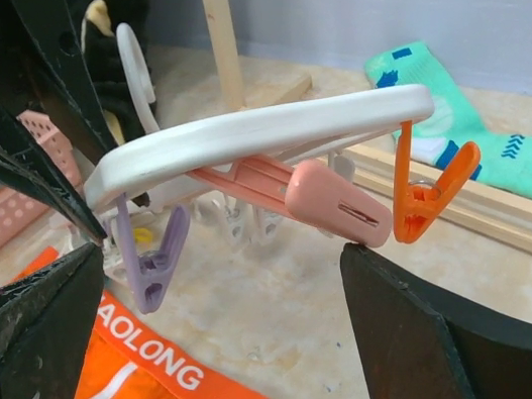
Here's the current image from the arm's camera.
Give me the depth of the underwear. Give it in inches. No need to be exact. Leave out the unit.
12

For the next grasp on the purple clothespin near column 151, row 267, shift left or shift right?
left

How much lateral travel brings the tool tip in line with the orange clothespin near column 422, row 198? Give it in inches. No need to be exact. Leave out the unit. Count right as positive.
3

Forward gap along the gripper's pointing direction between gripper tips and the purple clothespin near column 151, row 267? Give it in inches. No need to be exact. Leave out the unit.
1

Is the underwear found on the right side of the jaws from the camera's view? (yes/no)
no

